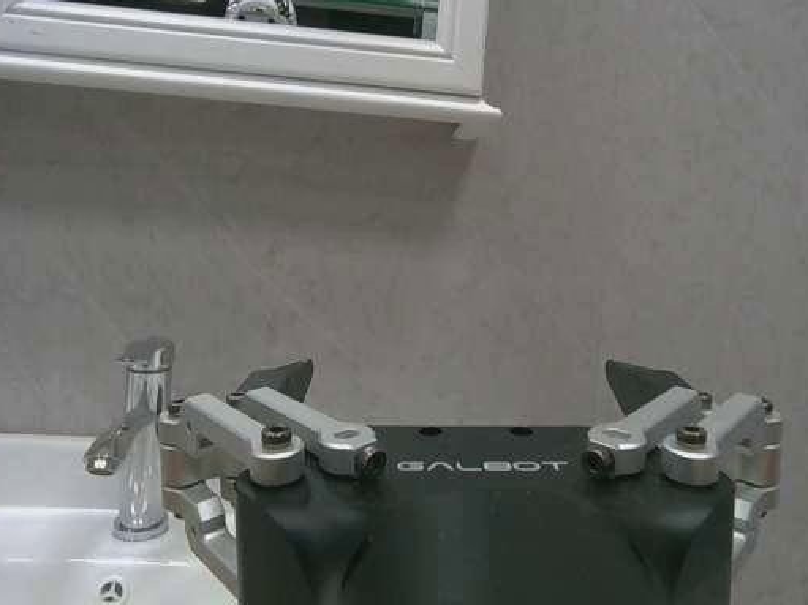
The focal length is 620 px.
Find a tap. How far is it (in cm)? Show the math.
Pixel: (141, 509)
Opposite edges: (123, 539), (131, 343)
Size in the image = sqrt((131 - 123)^2 + (539 - 343)^2) = 196 px
True size: about 18.7 cm
Depth = focal length * true size / size in the image = 620 * 18.7 / 196 = 59.2 cm
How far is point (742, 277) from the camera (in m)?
0.72
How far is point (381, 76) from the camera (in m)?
0.58
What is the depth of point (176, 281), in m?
0.66
